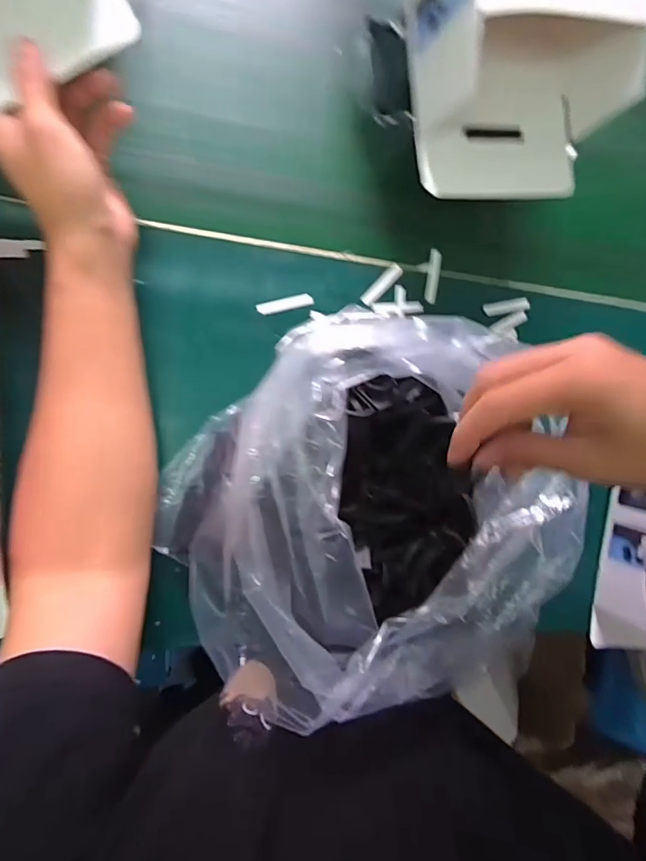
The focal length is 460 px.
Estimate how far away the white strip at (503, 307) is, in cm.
43.4
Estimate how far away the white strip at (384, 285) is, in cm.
40.6
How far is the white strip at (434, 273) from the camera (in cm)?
41.8
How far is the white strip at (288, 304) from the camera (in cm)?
38.9
